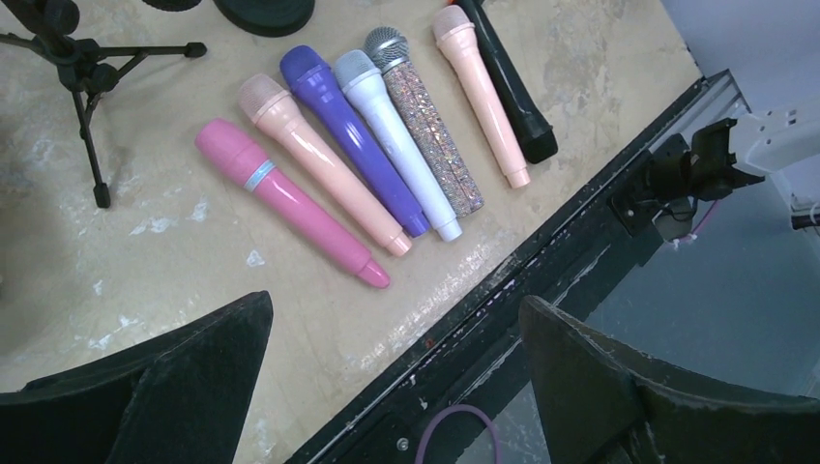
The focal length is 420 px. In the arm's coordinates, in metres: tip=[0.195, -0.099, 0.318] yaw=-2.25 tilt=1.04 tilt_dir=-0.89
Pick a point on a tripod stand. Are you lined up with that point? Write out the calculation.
Tripod stand: at (55, 50)
Going straight down, the gripper lands at: (303, 302)
Offset right in the image ≈ -0.195 m
Offset up in the image ≈ 0.178 m
Image right, in the arm's axes = (cos(yaw), sin(yaw)) = (cos(-2.25), sin(-2.25)) = (-0.628, -0.778)
Image up, in the arm's axes = (-sin(yaw), cos(yaw)) = (0.778, -0.628)
Move = offset right × image right + offset up × image up = -0.195 × (-0.628, -0.778) + 0.178 × (0.778, -0.628) = (0.261, 0.040) m
Goal = tip + move = (0.195, -0.099) + (0.261, 0.040) = (0.456, -0.059) m
Length of the move = √(0.261² + 0.040²) = 0.264 m
Lined up (within 0.02 m)? 0.264 ≥ 0.02, so no
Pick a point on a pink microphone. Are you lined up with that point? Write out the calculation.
Pink microphone: at (226, 145)
Going straight down, the gripper lands at: (303, 302)
Offset right in the image ≈ -0.082 m
Offset up in the image ≈ 0.142 m
Image right, in the arm's axes = (cos(yaw), sin(yaw)) = (cos(-2.25), sin(-2.25)) = (-0.628, -0.778)
Image up, in the arm's axes = (-sin(yaw), cos(yaw)) = (0.778, -0.628)
Move = offset right × image right + offset up × image up = -0.082 × (-0.628, -0.778) + 0.142 × (0.778, -0.628) = (0.162, -0.025) m
Goal = tip + move = (0.195, -0.099) + (0.162, -0.025) = (0.357, -0.124) m
Length of the move = √(0.162² + (-0.025)²) = 0.164 m
Lined up (within 0.02 m)? 0.164 ≥ 0.02, so no
